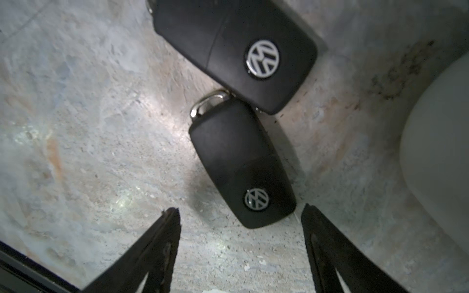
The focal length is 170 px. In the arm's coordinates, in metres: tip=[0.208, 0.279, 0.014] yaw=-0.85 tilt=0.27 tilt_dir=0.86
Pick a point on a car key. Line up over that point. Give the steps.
Car key: at (243, 167)
Where the gripper would land: (238, 225)
Error right in the picture: about 0.003 m
Error up in the picture: about 0.041 m
Picture right, in the arm's axes = (cos(yaw), sin(yaw)) = (cos(-0.85), sin(-0.85)) = (0.660, -0.751)
Picture up, in the arm's axes = (-sin(yaw), cos(yaw)) = (0.751, 0.660)
Move = error right * picture right + error up * picture up = 0.003 * (0.660, -0.751) + 0.041 * (0.751, 0.660) = (0.033, 0.025) m
Target = tip + move = (0.208, 0.279) + (0.033, 0.025) = (0.241, 0.304) m
Length of the move = sqrt(0.033^2 + 0.025^2) = 0.041 m
Lined up before the move (within 0.02 m)? 0.041 >= 0.02, so no
